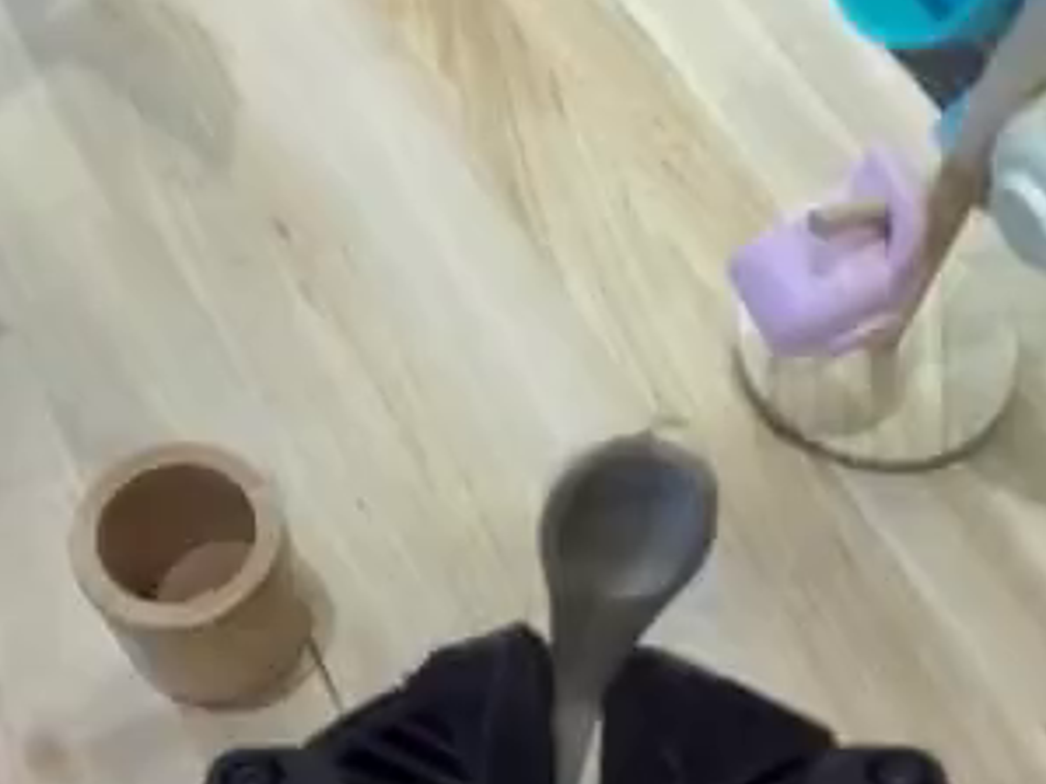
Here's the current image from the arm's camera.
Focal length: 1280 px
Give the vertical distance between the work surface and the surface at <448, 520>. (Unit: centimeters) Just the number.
0.0
